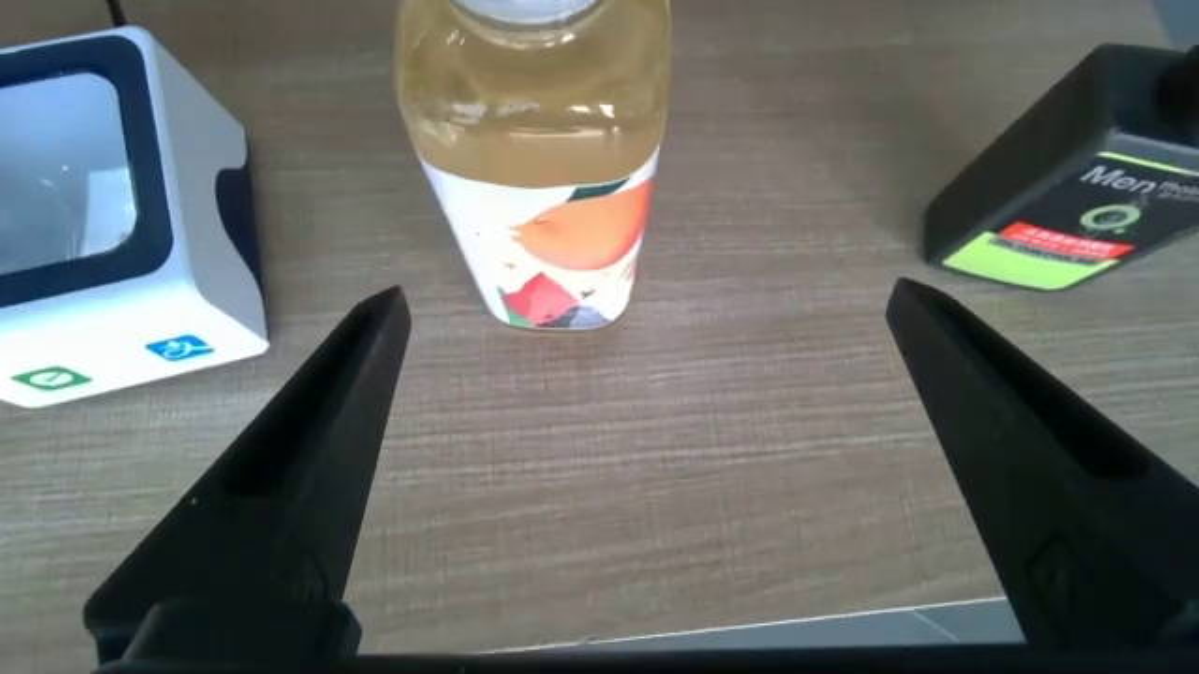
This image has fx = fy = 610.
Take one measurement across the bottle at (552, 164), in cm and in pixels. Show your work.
Actual span ~ 5.7 cm
Endpoints: (424, 164), (656, 164)
Span in the image = 656 - 424 = 232 px
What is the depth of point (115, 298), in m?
0.200
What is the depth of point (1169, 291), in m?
0.281
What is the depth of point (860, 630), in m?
0.230
